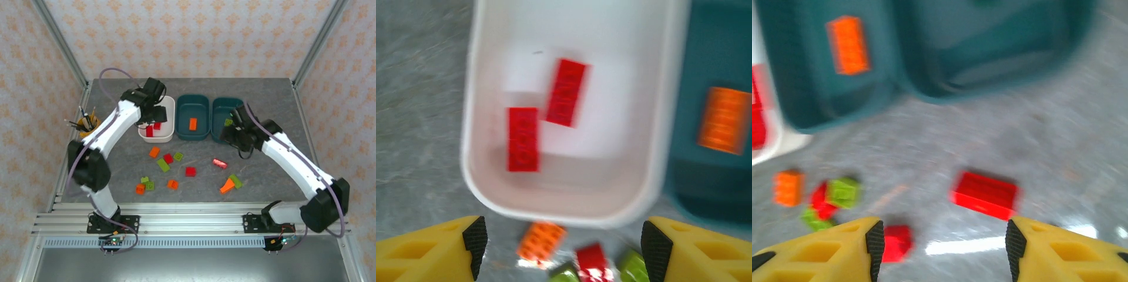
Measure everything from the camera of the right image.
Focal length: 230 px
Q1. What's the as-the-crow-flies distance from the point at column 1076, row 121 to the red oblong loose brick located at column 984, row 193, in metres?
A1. Straight line: 0.113 m.

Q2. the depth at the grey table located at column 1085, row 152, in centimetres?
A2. 22.0 cm, roughly.

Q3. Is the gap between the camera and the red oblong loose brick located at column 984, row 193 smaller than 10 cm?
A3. nope

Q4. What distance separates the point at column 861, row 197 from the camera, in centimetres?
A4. It's roughly 32.1 cm from the lens.

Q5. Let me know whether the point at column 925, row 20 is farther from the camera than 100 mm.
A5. yep

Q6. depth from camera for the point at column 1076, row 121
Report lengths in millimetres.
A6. It's 220 mm away.

